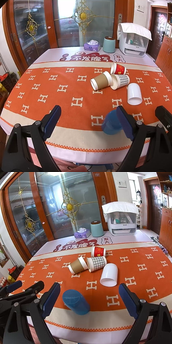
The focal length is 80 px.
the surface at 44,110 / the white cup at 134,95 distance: 393mm
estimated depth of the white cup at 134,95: 291mm
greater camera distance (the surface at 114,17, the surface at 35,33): The surface at 35,33
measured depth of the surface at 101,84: 360mm
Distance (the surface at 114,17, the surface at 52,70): 759mm
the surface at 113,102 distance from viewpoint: 340mm
